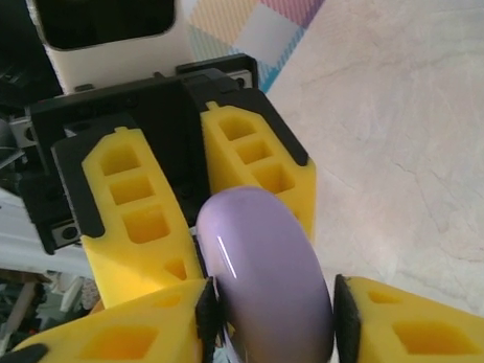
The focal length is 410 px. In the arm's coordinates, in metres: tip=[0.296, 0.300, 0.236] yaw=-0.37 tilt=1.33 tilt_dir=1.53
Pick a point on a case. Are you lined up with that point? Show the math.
Case: at (263, 289)
Where the gripper would land if lowered straight down: (273, 298)
Offset right in the picture ≈ 0.009 m (as if seen from straight overhead; perspective puts the point's pixel left of the landing spot)
Offset up in the picture ≈ -0.002 m
Picture right, in the arm's axes = (cos(yaw), sin(yaw)) = (cos(-0.37), sin(-0.37)) = (0.932, -0.362)
Picture up, in the arm's axes = (-sin(yaw), cos(yaw)) = (0.362, 0.932)
Move = offset right × picture right + offset up × picture up = 0.009 × (0.932, -0.362) + (-0.002) × (0.362, 0.932) = (0.008, -0.005) m
Goal = tip + move = (0.296, 0.300) + (0.008, -0.005) = (0.304, 0.295) m
Length of the move = √(0.008² + (-0.005)²) = 0.009 m
Lined up (within 0.02 m)? 0.009 < 0.02, so yes
